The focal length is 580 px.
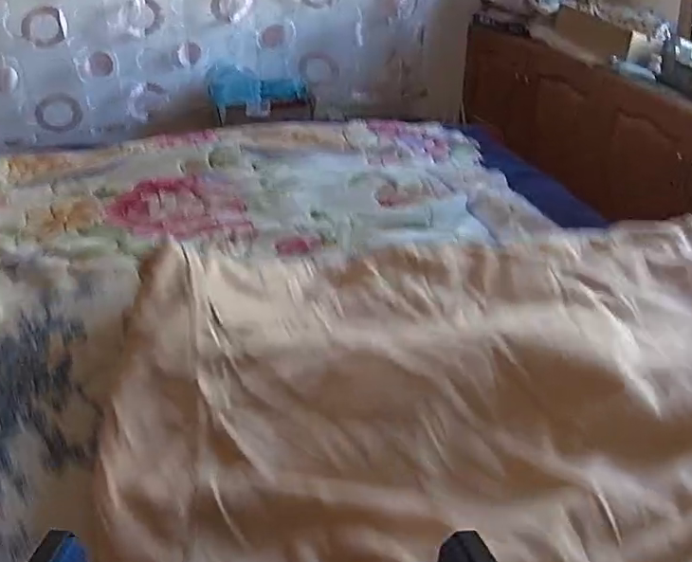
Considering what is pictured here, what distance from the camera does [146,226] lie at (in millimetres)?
925

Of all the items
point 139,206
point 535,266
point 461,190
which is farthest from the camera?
point 461,190

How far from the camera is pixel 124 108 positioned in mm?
1836

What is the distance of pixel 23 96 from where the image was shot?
1.662 m

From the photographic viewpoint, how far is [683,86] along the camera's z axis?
5.255 feet

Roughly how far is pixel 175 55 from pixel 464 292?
5.884 ft

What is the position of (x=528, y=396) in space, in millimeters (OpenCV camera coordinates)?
(80, 47, 241)

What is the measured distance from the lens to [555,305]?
326mm

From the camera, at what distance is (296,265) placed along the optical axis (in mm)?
318

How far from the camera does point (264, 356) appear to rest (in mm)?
242

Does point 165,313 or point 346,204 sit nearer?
point 165,313

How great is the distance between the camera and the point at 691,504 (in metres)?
0.204

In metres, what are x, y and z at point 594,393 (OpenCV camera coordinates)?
(0.113, 0.046, 0.245)

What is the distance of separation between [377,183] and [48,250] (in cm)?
62.7

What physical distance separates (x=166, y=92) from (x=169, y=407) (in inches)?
73.58

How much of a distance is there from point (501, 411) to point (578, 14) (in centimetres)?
190.8

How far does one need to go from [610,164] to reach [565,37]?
1.548 feet

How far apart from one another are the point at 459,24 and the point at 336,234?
1.599 meters

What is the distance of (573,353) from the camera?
0.871ft

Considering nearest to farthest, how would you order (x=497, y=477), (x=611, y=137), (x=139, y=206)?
(x=497, y=477), (x=139, y=206), (x=611, y=137)

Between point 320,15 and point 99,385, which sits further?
point 320,15

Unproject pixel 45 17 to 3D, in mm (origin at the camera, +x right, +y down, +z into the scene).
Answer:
(-904, -895, 1568)
